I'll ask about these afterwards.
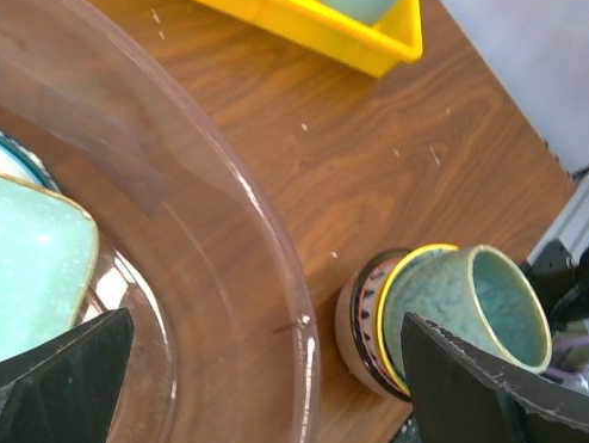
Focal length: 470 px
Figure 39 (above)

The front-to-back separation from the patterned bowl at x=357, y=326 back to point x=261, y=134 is 10.4 cm.
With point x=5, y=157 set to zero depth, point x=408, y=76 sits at 31.0 cm.
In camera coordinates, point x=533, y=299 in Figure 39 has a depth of 34.4 cm.
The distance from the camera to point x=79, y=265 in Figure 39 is 28.1 cm.
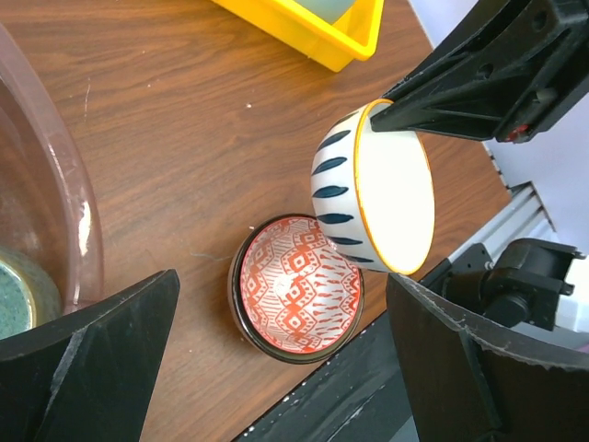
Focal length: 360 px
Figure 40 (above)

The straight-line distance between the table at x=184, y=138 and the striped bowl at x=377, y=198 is 21.8 cm.
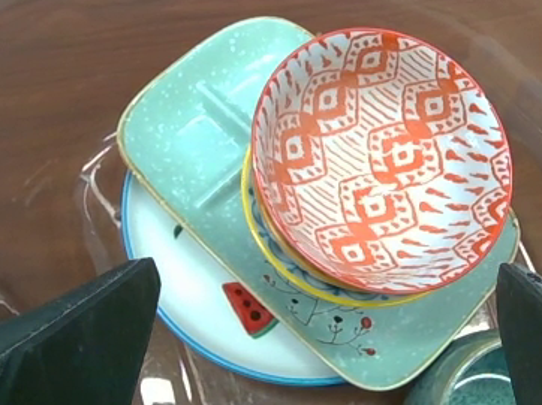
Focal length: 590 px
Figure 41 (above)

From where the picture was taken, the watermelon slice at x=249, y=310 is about 31.3 cm away.
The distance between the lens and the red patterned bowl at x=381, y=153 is 28.8 cm.
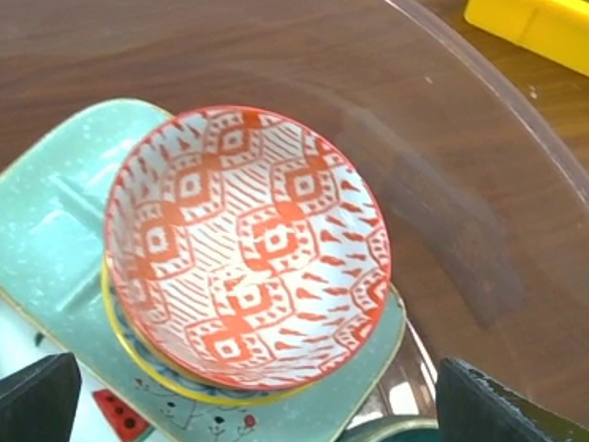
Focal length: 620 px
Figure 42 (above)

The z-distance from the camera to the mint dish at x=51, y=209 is 33.0 cm.
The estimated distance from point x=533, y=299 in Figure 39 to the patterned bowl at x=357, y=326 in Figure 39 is 13.3 cm.
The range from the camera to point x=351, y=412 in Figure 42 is 29.4 cm.
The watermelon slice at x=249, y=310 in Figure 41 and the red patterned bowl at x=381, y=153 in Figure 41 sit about 10.7 cm from each other.
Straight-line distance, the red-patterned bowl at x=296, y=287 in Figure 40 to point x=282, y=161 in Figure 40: 14.5 cm.
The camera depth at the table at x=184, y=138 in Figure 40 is 36.2 cm.
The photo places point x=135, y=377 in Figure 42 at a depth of 29.1 cm.
